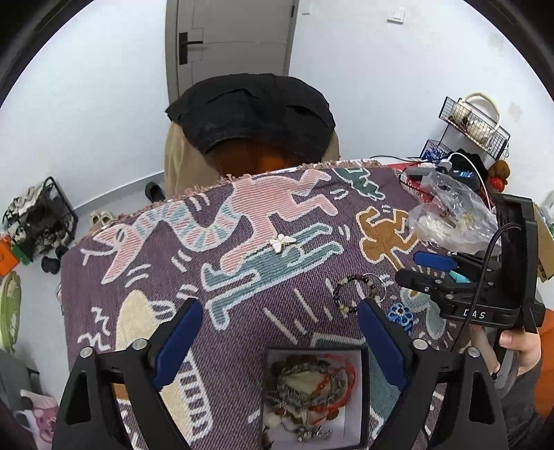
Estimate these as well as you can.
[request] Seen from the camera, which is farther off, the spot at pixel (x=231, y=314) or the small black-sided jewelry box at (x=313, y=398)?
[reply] the spot at pixel (x=231, y=314)
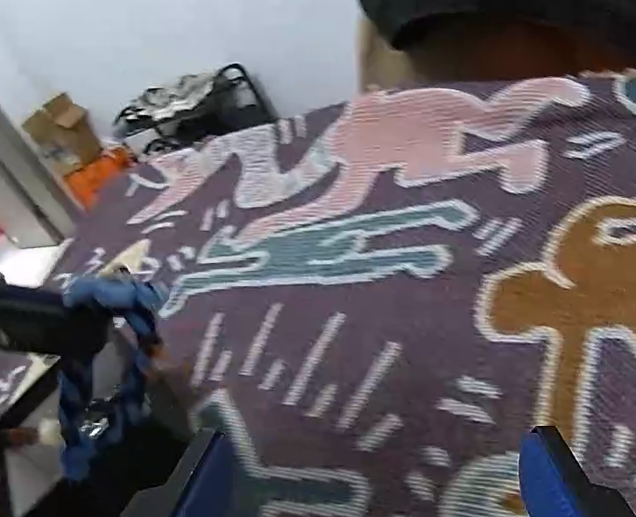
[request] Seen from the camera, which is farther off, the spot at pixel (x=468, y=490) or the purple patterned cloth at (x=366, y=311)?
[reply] the purple patterned cloth at (x=366, y=311)
